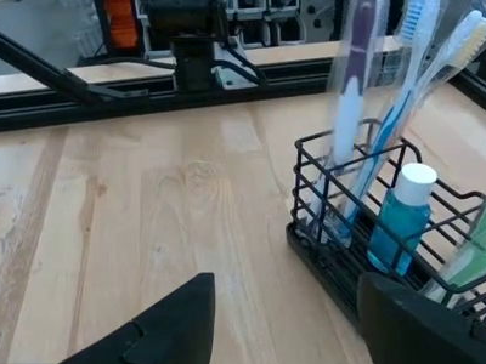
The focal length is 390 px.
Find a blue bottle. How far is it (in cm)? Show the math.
Location: (405, 214)
Edge pixels: (380, 210), (426, 226)
Apparent span = sqrt((426 - 380)^2 + (226 - 210)^2) = 49 px
True span ≈ 3.2 cm
Depth = focal length * true span / apparent span = 390 * 3.2 / 49 = 25.5 cm
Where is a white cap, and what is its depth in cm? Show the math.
Location: (418, 176)
Edge pixels: (407, 204), (422, 164)
Apparent span = sqrt((422 - 407)^2 + (204 - 164)^2) = 43 px
True span ≈ 2.7 cm
Depth = focal length * true span / apparent span = 390 * 2.7 / 43 = 24.5 cm
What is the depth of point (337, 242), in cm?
28.9
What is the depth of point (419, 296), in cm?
8.6
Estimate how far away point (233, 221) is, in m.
0.37
